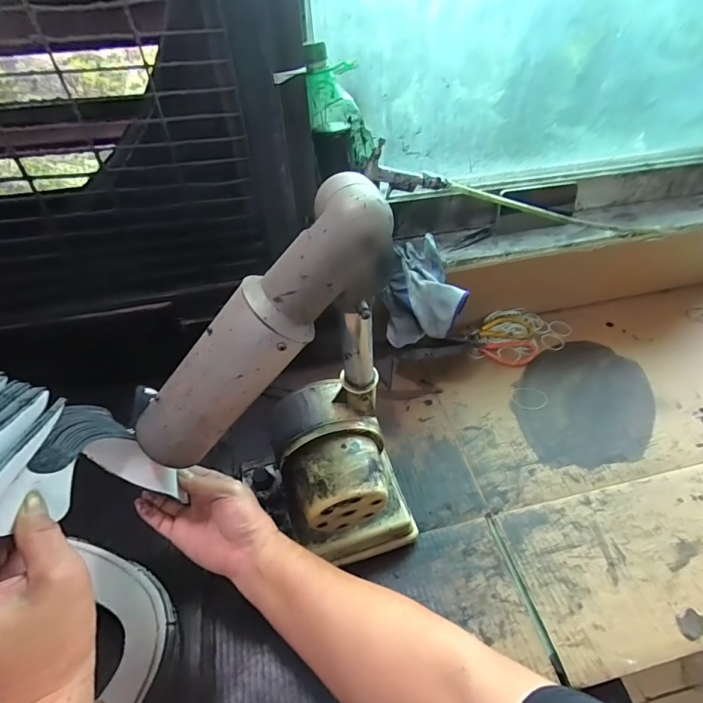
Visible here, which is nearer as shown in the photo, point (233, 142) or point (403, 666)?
point (403, 666)

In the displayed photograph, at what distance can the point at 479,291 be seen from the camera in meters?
1.012

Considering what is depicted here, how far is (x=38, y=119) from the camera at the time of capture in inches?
18.07

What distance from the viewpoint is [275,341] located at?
0.292m

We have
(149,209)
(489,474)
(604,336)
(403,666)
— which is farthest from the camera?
(604,336)

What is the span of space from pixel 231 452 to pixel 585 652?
1.695 ft

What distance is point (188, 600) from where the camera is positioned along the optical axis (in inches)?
20.86

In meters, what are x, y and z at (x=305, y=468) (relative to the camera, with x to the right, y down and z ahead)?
(-0.049, 0.124, 0.443)

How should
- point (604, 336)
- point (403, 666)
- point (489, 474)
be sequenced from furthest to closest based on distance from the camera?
point (604, 336) > point (489, 474) > point (403, 666)

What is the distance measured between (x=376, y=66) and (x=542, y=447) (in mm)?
622

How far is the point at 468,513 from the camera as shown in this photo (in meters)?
0.589

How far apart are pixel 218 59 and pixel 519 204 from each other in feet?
1.726

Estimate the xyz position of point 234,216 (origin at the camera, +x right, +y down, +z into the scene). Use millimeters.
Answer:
(-164, -189, 586)

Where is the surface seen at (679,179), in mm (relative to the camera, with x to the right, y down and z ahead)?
(687, -361, 880)

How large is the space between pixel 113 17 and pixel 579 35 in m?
0.654

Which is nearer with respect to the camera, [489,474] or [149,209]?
[149,209]

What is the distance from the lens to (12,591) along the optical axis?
23.3 centimetres

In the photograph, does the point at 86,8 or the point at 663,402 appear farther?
the point at 663,402

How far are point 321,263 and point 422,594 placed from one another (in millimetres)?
446

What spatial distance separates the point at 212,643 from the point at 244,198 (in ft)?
1.812

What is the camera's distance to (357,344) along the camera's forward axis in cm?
39.8

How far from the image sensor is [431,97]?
2.129ft

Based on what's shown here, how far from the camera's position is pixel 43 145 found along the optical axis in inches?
18.89
